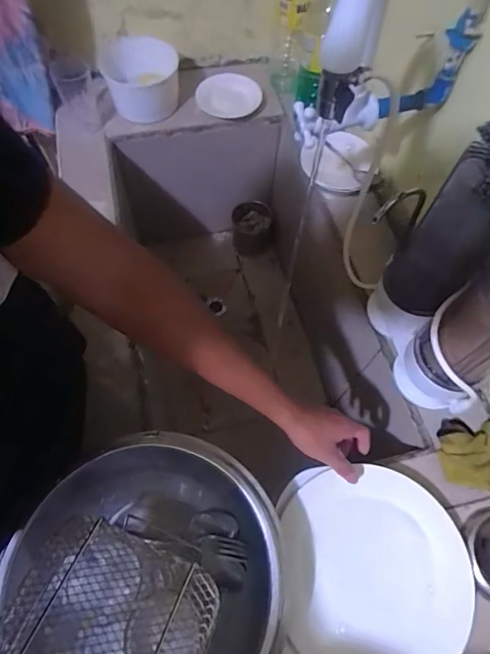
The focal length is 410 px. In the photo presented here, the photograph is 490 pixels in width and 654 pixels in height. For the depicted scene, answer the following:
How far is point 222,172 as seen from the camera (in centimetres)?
112.1

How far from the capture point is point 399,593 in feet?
1.702

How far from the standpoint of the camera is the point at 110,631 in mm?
451

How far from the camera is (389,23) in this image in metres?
0.594

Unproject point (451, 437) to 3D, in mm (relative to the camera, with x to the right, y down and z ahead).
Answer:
(301, 161, 599)

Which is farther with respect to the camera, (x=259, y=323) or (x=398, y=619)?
(x=259, y=323)

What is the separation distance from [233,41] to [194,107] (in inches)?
7.92

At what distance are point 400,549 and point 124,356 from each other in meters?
0.486

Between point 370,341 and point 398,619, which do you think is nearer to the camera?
point 398,619

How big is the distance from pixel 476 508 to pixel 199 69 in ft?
3.569

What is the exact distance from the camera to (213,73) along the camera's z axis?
3.314 ft

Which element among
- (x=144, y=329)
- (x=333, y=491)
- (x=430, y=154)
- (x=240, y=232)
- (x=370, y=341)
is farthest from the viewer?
(x=240, y=232)

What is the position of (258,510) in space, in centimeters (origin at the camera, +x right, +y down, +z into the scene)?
(1.6, 21.5, 48.0)

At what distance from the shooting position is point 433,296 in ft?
1.912

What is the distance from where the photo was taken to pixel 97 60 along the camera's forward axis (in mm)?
867

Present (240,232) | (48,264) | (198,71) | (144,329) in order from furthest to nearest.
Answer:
(240,232) → (198,71) → (144,329) → (48,264)

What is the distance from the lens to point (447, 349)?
0.526 meters

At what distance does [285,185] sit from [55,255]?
2.680 ft

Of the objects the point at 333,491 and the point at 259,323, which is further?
the point at 259,323

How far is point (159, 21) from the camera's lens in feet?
3.019

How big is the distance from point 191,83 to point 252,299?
1.908 feet

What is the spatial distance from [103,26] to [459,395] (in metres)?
1.043

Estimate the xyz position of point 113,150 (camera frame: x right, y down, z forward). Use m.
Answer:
(-0.304, -0.409, 0.951)
